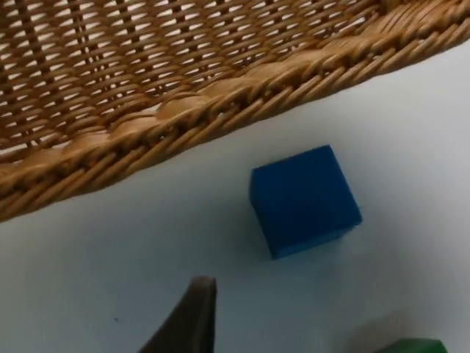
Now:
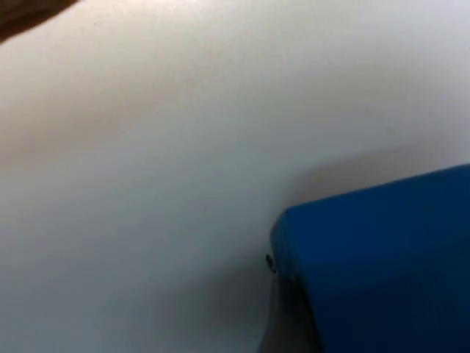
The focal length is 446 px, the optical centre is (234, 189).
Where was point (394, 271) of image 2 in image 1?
[311, 200]
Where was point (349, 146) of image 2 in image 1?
[299, 150]
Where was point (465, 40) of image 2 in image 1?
[364, 92]
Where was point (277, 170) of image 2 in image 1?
[259, 162]
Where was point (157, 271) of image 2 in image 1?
[194, 216]
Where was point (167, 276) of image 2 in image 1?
[200, 218]
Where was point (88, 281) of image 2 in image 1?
[157, 220]
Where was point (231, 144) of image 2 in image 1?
[234, 148]
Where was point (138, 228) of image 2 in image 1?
[183, 193]
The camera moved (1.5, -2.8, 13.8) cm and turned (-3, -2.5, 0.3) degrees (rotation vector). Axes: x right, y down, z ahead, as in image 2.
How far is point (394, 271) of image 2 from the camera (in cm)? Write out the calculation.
Match in image 1: (311, 200)
Lens distortion: small
Without the rotation = (311, 200) rotated by (3, 2.5, -0.3) degrees = (331, 176)
Shift in y = 176 − 271 = -95 px
Pixels from centre = 176 − 189 = -13 px
Depth = (focal length × move down − pixels from centre × move ahead) / shift = (446 × (-2.8) − (-13) × 13.8) / (-95) = (-1248.8 − (-179.4)) / (-95) = -1069.4 / (-95) = 11.3 cm
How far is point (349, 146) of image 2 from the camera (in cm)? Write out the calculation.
Match in image 1: (299, 150)
Lens distortion: small
Without the rotation = (299, 150) rotated by (3, 2.5, -0.3) degrees = (319, 126)
Shift in x = 319 − 349 = -30 px
Pixels from centre = 319 − 234 = 85 px
Depth = (focal length × move right − pixels from centre × move ahead) / shift = (446 × 1.5 − 85 × 13.8) / (-30) = (669 − 1173) / (-30) = -504 / (-30) = 16.8 cm
